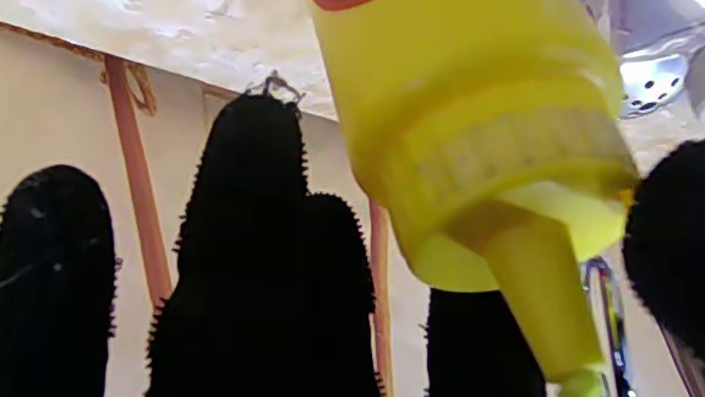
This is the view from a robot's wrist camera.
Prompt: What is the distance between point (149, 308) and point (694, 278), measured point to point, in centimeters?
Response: 25.8 cm

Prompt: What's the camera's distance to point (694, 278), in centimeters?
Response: 6.4 cm

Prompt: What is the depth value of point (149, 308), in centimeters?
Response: 28.8 cm

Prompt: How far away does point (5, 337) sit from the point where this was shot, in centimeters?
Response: 8.4 cm

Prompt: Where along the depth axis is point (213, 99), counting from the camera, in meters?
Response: 0.365 m

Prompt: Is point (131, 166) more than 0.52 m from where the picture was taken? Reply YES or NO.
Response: NO

